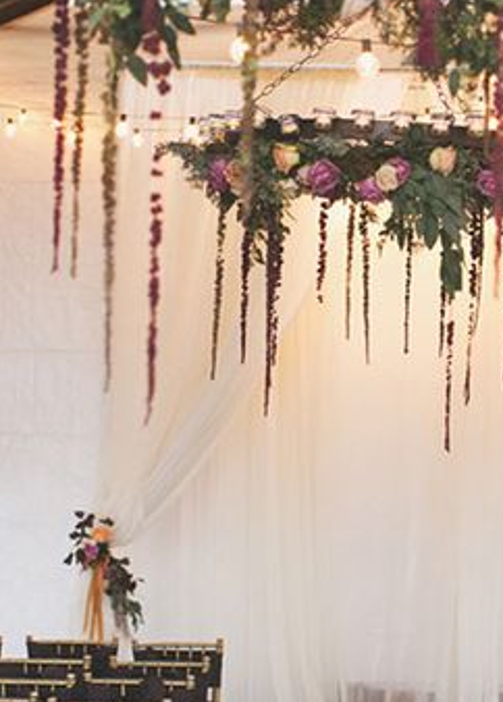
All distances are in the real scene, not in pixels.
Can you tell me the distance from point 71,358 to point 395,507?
218 cm

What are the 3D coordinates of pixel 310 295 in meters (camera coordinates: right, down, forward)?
(0.36, -0.33, 11.85)

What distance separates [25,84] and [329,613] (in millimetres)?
3741

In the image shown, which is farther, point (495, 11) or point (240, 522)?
point (240, 522)

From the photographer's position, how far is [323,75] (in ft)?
38.4

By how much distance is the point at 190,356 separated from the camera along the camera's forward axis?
11.7 meters

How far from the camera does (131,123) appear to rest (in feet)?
38.9

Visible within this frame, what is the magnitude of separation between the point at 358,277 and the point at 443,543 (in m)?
1.69

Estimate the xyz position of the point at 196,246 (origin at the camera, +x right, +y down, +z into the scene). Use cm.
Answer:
(-32, -62, 1163)

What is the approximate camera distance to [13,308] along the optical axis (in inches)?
479

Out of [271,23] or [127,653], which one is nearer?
[271,23]

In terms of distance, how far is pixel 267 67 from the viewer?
1178 cm

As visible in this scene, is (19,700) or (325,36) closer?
(325,36)

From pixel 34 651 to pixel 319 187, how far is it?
316cm

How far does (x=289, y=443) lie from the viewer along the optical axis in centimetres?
1187

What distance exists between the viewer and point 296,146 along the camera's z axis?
812 cm

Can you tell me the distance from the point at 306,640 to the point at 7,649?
5.95 feet

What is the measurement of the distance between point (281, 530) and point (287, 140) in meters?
4.16

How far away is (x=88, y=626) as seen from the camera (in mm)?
11605

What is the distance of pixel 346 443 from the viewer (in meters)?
11.9

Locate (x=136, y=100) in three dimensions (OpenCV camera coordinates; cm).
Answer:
(-68, -149, 1176)

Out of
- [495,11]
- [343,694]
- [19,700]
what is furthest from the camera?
[343,694]

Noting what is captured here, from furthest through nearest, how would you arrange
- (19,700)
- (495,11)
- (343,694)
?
(343,694), (19,700), (495,11)
